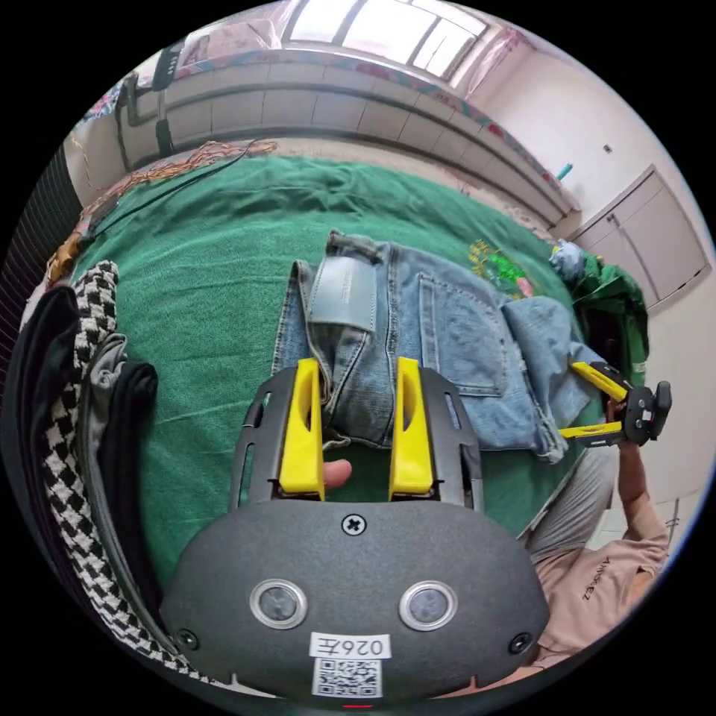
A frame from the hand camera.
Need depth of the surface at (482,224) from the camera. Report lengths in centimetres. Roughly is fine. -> Depth: 57 centimetres.
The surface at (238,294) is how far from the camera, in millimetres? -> Roughly 277 millimetres from the viewpoint.
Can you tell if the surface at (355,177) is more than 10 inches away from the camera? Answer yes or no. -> Yes.
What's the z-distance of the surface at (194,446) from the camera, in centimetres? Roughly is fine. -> Depth: 21 centimetres.
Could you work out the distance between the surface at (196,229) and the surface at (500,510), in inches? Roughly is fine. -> Looks like 32 inches.
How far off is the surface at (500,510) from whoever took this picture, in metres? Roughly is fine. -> About 0.28 metres.
